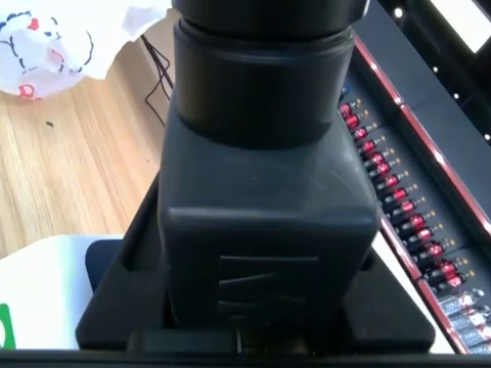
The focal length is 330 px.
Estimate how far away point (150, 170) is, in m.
0.381
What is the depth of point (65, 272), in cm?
11.8
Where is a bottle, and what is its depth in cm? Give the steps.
Position in the image: (459, 302)
Edges: (442, 309), (483, 291)
Size in pixels = √((483 - 442)² + (309 - 291)²) = 45 px
True size ≈ 20.6 cm
Distance from the camera = focal length × true size / size in pixels = 330 × 20.6 / 45 = 151.1 cm
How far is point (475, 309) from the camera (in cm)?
149.9
